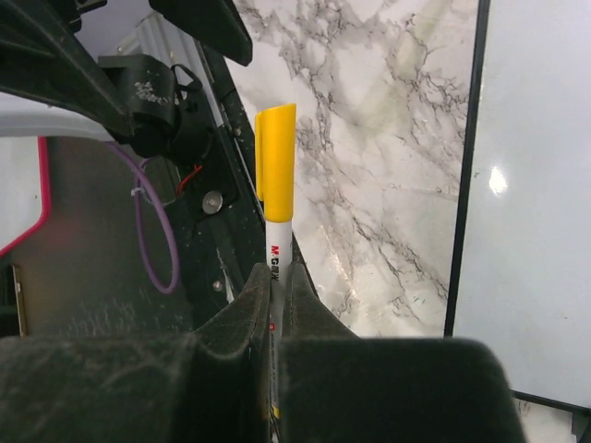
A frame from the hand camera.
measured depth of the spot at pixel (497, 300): 9 inches
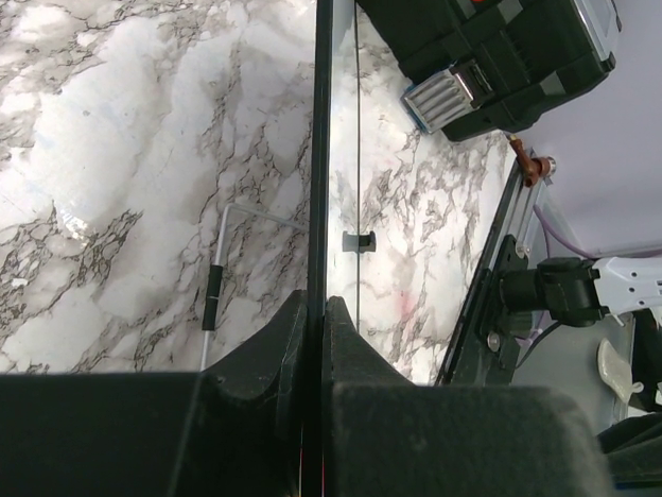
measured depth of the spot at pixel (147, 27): 14 inches
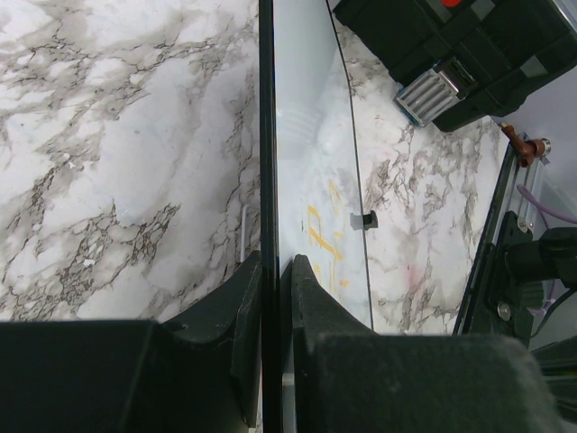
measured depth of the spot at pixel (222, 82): 16 inches
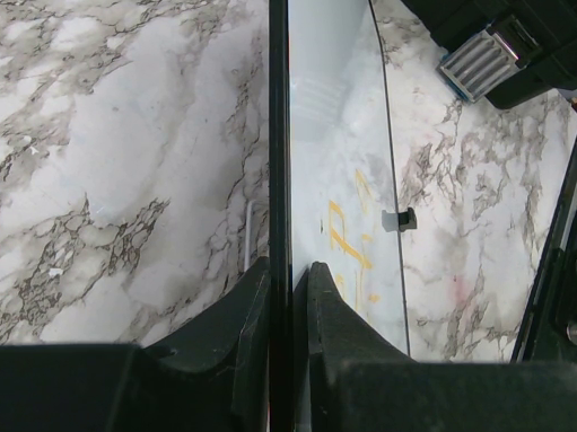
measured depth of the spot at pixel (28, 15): 13 inches
